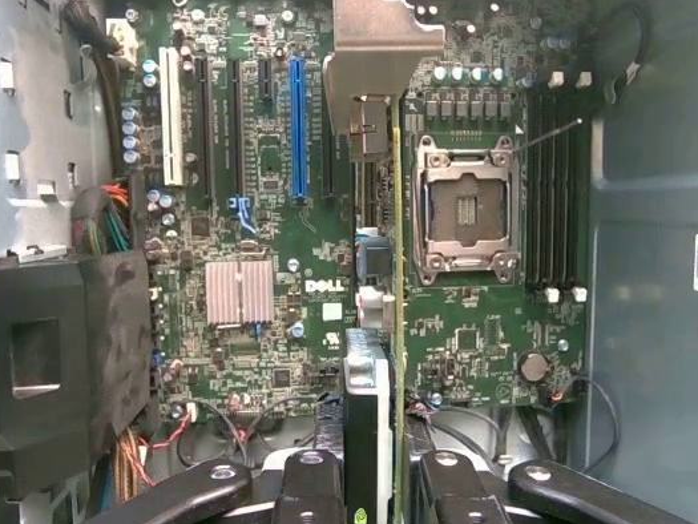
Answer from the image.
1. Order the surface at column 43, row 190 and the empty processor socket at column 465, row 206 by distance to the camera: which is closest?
It's the surface at column 43, row 190.
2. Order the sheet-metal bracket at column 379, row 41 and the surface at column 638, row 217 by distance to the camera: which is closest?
It's the sheet-metal bracket at column 379, row 41.
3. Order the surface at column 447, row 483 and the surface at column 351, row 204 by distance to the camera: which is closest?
It's the surface at column 447, row 483.
